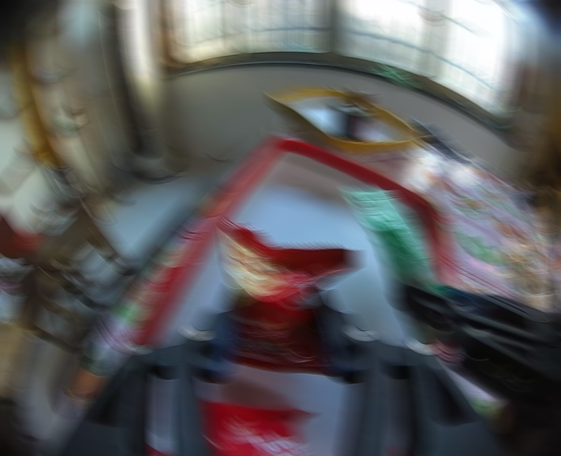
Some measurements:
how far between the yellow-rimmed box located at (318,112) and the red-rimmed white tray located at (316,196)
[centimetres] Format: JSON {"answer_cm": 33}
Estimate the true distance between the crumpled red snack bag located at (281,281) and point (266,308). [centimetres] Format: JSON {"answer_cm": 2}
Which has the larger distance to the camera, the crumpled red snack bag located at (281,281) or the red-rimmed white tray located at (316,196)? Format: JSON {"answer": "red-rimmed white tray"}
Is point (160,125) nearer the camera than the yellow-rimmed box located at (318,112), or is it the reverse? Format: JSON {"answer": "yellow-rimmed box located at (318,112)"}
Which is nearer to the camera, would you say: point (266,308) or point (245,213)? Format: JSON {"answer": "point (266,308)"}
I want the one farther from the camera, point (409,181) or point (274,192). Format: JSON {"answer": "point (409,181)"}
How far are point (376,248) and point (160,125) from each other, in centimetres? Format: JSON {"answer_cm": 182}
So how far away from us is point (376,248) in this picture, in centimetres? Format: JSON {"answer_cm": 19}
